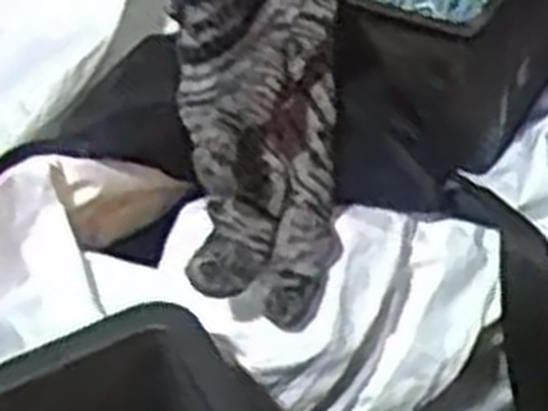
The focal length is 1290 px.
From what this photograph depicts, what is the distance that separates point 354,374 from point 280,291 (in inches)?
2.46

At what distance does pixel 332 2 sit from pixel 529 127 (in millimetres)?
174

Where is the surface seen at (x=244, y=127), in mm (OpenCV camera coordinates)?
(-14, -36, 601)

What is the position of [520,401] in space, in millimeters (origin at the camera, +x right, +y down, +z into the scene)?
(139, 111, 719)

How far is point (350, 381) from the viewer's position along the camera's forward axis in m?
0.645

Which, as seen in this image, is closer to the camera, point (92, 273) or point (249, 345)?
point (249, 345)

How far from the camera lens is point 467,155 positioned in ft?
2.346

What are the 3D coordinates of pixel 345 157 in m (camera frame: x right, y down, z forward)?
(0.036, -0.024, 0.657)

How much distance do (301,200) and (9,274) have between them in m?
0.162

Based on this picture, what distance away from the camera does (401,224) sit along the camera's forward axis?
2.227ft

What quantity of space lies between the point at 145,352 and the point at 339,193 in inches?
5.14

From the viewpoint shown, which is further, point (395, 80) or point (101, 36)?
point (101, 36)

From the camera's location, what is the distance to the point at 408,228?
0.681 m

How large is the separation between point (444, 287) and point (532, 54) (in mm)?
163

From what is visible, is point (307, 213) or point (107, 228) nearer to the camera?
point (307, 213)

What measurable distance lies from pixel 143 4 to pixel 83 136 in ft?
0.327

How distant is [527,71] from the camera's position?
29.21 inches

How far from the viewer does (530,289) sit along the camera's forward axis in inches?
26.65

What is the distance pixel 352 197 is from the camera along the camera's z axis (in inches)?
26.11

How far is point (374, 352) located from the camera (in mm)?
652

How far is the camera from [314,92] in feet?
2.099
